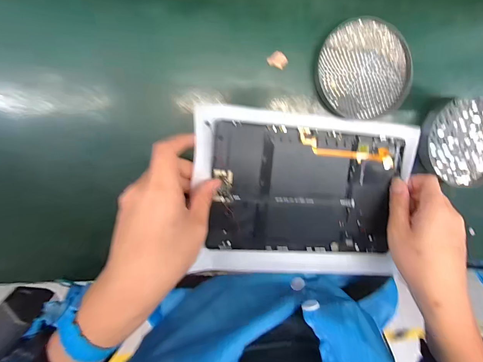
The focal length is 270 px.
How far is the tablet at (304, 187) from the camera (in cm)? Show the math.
Edges: (210, 173), (401, 173)
Actual size ≈ 23.8 cm
Apparent size = 401 - 210 = 191 px
Depth = focal length · actual size / apparent size = 270 · 23.8 / 191 = 33.6 cm
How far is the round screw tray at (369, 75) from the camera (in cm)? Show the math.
Edges: (363, 16), (363, 120)
Actual size ≈ 12.5 cm
Apparent size = 120 - 16 = 104 px
Depth = focal length · actual size / apparent size = 270 · 12.5 / 104 = 32.5 cm
